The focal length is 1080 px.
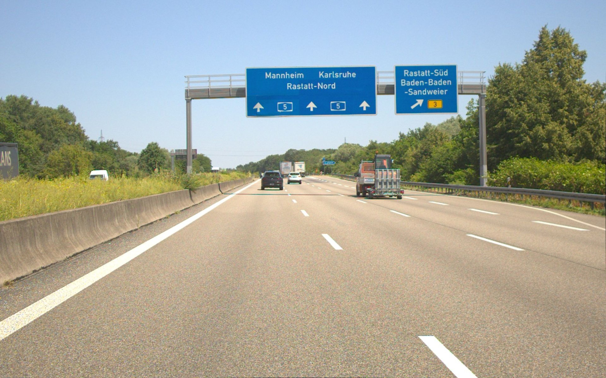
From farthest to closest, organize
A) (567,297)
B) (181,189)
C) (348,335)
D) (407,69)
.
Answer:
(407,69), (181,189), (567,297), (348,335)

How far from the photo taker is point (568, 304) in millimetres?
12952

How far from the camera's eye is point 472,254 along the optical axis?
21005 millimetres

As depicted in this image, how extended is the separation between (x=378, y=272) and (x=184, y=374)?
9.12m

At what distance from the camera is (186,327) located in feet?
35.2

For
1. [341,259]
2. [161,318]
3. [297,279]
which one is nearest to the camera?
[161,318]

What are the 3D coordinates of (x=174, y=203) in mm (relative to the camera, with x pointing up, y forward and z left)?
(-640, 37597, 4398)

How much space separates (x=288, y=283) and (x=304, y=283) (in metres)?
0.23

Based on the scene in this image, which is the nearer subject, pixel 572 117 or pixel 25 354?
pixel 25 354

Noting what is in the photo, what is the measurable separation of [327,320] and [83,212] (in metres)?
10.2

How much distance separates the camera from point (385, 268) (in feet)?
57.6

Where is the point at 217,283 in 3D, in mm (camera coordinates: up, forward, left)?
(-1356, 15012, 1158)

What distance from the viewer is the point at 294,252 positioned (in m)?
20.8

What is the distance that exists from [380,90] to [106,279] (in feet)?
205

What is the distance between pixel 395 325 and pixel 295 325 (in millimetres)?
1014

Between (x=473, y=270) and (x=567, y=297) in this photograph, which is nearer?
(x=567, y=297)

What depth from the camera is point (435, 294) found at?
45.6ft

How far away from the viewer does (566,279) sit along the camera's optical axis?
52.7 ft

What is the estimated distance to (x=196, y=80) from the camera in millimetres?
76775

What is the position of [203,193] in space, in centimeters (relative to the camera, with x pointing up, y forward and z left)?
(-40, 5204, 469)

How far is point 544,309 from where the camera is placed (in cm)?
1232

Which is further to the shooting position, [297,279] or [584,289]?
[297,279]

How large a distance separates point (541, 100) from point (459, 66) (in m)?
7.02
